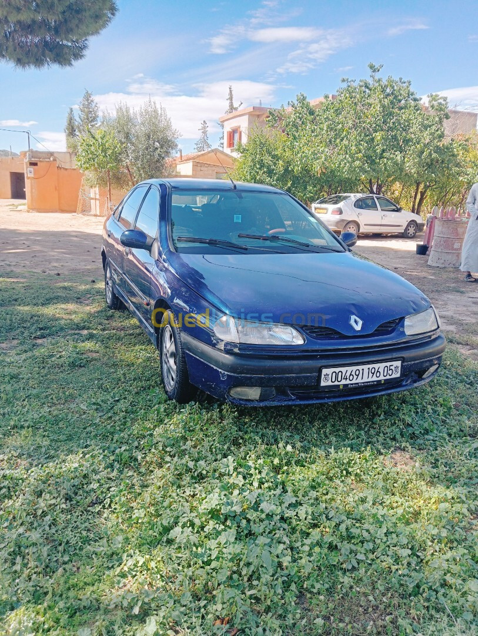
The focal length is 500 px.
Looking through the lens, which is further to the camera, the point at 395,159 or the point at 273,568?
the point at 395,159

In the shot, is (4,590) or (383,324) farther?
(383,324)

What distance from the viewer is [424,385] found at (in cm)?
402

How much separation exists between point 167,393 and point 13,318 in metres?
2.81

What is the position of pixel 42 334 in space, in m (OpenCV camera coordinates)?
(-2.02, 0.17, 5.18)

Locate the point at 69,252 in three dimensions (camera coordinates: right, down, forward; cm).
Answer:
(-396, -151, 1173)

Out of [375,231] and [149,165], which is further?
[149,165]

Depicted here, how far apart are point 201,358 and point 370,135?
57.2ft

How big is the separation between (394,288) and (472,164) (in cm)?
1879

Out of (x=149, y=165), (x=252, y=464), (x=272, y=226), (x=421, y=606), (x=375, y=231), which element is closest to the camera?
(x=421, y=606)

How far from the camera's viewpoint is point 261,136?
57.3ft

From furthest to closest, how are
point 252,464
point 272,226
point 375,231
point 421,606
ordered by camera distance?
point 375,231 > point 272,226 > point 252,464 > point 421,606

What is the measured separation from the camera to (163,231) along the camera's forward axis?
3955mm

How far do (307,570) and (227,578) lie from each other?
0.33m

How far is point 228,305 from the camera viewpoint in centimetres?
298

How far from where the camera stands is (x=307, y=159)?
17.7m

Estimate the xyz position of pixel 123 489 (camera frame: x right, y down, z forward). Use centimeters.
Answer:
(-60, 89, 261)

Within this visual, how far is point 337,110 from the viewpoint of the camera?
1889cm

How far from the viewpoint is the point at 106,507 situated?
249 centimetres

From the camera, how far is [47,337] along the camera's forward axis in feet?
16.8

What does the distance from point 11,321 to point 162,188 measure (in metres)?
2.39

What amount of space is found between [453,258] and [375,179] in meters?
11.0

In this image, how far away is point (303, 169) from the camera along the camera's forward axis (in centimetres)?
1805
